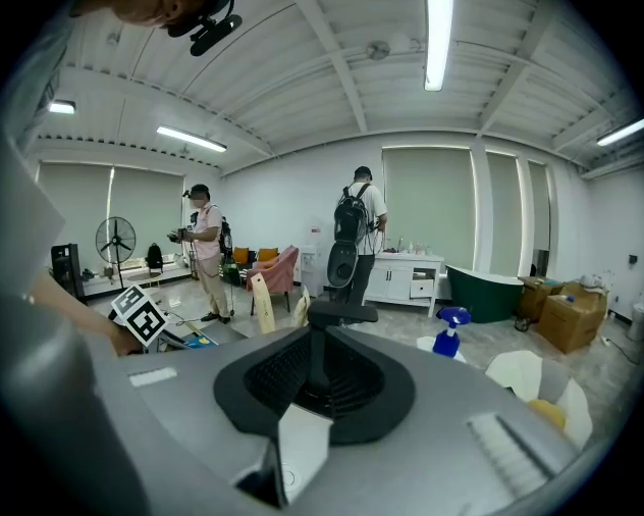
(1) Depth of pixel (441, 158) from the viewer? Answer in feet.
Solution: 6.3
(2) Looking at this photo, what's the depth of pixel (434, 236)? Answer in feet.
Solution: 7.1
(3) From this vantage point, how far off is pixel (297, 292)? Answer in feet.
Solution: 9.1
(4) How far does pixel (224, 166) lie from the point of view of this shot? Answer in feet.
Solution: 11.0
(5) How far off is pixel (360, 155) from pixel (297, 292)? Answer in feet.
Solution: 8.8
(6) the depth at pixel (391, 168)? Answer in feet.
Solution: 7.4
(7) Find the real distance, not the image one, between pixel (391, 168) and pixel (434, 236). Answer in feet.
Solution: 4.3
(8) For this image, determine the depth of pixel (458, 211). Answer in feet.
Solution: 6.5
